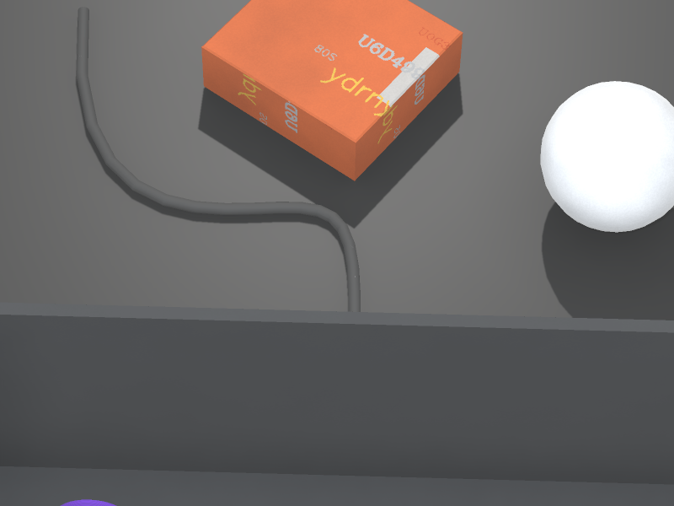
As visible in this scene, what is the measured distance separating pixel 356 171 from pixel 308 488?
16.3cm

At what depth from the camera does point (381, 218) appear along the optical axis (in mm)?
1037

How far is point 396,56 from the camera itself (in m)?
1.05

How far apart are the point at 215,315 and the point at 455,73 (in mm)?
264

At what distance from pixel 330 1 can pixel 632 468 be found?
0.887ft

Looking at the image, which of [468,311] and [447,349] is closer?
[447,349]

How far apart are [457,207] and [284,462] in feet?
0.52

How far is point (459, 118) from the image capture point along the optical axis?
1.07 meters

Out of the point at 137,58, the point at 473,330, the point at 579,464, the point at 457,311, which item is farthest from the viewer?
the point at 137,58

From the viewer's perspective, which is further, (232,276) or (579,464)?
(232,276)

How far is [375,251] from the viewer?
3.369ft

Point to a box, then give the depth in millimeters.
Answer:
(333, 72), 1046 millimeters

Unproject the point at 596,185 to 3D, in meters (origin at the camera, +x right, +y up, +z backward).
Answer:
(0.112, 0.029, -0.988)

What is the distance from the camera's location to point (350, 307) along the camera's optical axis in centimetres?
100.4

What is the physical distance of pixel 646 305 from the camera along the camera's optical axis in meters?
1.01

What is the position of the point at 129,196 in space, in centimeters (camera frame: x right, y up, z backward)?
(-9.4, 2.6, -104.3)

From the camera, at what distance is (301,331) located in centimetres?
86.7

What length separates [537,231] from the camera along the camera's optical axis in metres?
1.03
